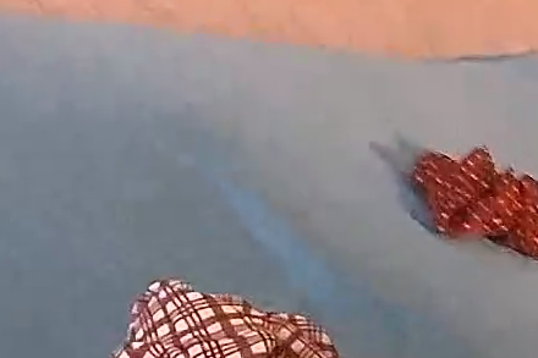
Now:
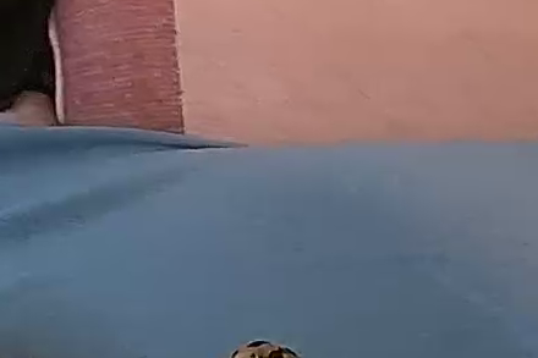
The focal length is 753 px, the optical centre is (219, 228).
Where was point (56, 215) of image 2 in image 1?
out of view
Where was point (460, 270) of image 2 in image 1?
[182, 142]
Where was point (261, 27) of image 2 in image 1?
out of view
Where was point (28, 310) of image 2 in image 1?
out of view
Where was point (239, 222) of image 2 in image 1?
out of view
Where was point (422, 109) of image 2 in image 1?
out of view
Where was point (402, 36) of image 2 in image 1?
out of view
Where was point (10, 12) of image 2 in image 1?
out of view
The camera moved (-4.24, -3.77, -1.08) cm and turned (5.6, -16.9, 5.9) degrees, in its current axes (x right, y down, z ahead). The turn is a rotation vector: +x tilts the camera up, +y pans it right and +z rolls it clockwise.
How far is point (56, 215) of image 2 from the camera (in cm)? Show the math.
In image 1: out of view, so can't triangulate
Depth ≈ 48.4 cm
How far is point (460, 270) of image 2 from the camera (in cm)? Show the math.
In image 1: (182, 142)
Lens distortion: too large to triangulate
Depth ≈ 44.4 cm
